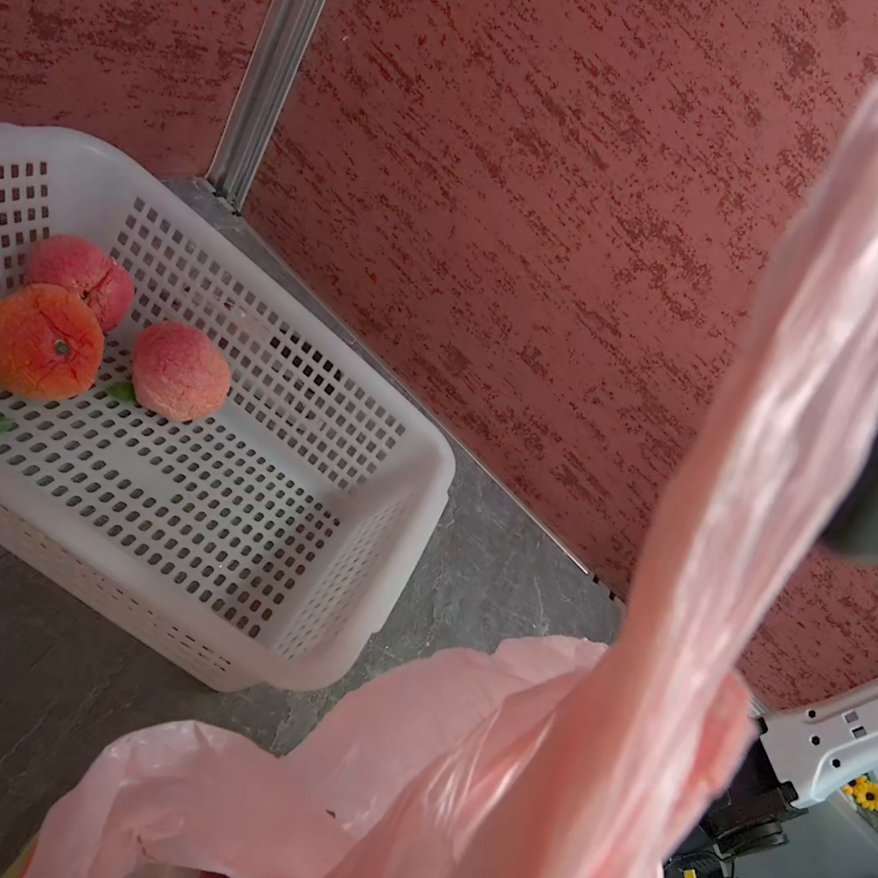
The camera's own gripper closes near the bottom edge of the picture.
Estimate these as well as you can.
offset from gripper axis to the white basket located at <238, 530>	left by 20.5cm, down by 11.6cm
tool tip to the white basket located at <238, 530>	40.3cm
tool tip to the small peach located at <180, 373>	42.4cm
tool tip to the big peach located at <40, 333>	42.2cm
